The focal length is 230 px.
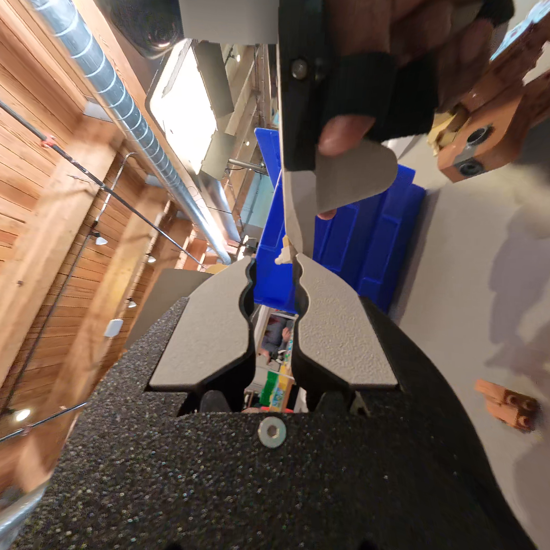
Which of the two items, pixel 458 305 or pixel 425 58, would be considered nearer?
pixel 425 58

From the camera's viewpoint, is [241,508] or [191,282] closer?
[241,508]

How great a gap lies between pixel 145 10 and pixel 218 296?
0.144 m

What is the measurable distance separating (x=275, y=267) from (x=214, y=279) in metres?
0.175

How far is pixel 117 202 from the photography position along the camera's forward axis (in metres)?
3.249

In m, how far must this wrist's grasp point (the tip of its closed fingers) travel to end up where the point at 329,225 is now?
0.150

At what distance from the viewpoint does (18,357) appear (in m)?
2.529

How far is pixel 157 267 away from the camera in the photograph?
15.128 ft

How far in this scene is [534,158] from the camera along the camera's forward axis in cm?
15.8

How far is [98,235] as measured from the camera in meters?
2.889

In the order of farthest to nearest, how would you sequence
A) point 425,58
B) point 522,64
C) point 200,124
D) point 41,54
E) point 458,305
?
point 41,54
point 200,124
point 458,305
point 522,64
point 425,58

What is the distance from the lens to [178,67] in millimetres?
537

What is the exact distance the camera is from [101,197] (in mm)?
2956

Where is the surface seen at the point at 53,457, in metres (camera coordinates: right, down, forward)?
(-2.815, 2.319, 2.939)

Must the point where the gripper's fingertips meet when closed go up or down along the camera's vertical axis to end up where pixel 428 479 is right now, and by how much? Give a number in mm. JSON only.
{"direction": "down", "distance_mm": 48}

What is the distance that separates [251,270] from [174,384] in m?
0.065

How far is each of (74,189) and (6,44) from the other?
1053 millimetres

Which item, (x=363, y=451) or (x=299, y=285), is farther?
(x=299, y=285)

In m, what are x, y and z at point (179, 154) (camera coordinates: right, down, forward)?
(-0.269, -0.340, 0.651)

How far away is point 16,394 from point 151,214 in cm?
269.9

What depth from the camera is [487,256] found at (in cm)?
17.1

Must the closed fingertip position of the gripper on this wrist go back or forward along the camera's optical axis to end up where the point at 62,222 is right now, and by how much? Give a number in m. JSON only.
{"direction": "forward", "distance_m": 2.081}

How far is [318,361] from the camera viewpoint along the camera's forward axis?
6.9cm

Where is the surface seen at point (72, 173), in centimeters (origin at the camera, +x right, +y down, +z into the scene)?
(-203.0, -102.3, 231.7)

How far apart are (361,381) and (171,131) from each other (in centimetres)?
71.7

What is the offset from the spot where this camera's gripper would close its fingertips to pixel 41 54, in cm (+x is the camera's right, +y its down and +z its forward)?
(-199.4, -187.5, 182.9)

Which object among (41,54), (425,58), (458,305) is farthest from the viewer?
(41,54)
